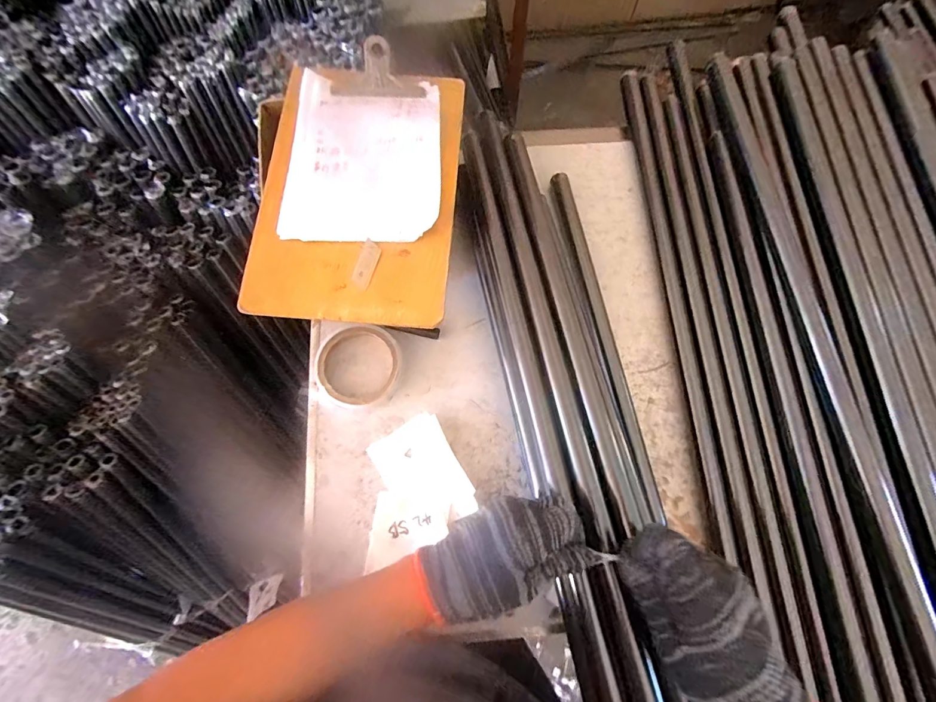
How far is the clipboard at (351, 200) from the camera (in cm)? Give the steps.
Edge pixels: (373, 35), (338, 322)
Physical size ≈ 29.2 cm
Apparent size = √((373 − 338)² + (322 − 35)²) = 289 px
Focal length ≈ 410 px
Distance = focal length × physical size / apparent size = 410 × 29.2 / 289 = 41.4 cm
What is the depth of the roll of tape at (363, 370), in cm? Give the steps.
Edge pixels: (316, 364), (400, 364)
Physical size ≈ 9.6 cm
Apparent size = 400 − 316 = 84 px
Distance = focal length × physical size / apparent size = 410 × 9.6 / 84 = 46.9 cm
